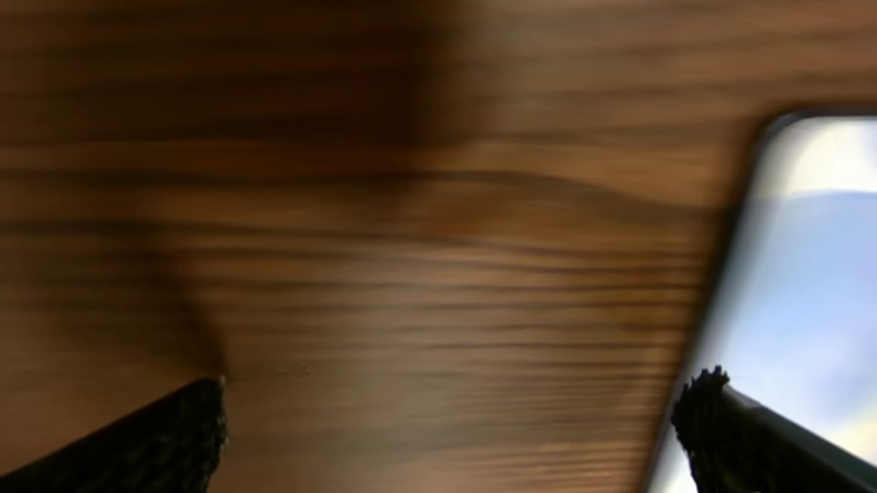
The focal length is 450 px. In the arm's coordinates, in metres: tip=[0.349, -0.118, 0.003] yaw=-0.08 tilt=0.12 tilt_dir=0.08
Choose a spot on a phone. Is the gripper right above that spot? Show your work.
Phone: at (789, 315)
Spot straight below the gripper: (429, 365)
Offset right in the picture ≈ 0.091 m
Offset up in the picture ≈ 0.009 m
Picture right, in the arm's axes = (cos(yaw), sin(yaw)) = (cos(-0.08), sin(-0.08)) = (0.997, -0.080)
Picture up, in the arm's axes = (-sin(yaw), cos(yaw)) = (0.080, 0.997)
Move = offset right · picture right + offset up · picture up = 0.091 · (0.997, -0.080) + 0.009 · (0.080, 0.997) = (0.091, 0.002) m
Goal = tip + move = (0.349, -0.118) + (0.091, 0.002) = (0.440, -0.116) m
Distance to move = √(0.091² + 0.002²) = 0.091 m
Lined up (within 0.02 m)? 0.091 ≥ 0.02, so no
